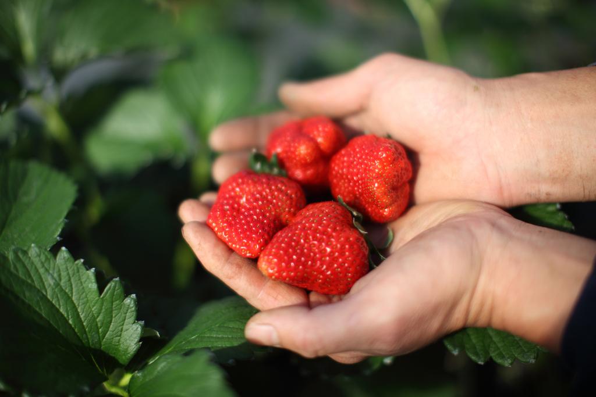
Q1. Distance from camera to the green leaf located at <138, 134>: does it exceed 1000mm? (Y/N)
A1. N

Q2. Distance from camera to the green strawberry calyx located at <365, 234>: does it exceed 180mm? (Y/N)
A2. Y

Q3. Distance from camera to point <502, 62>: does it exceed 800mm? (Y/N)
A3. N

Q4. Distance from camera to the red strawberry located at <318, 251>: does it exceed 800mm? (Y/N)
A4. N

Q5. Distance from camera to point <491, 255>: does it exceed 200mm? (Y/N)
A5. Y

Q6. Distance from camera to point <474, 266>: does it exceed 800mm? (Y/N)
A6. N

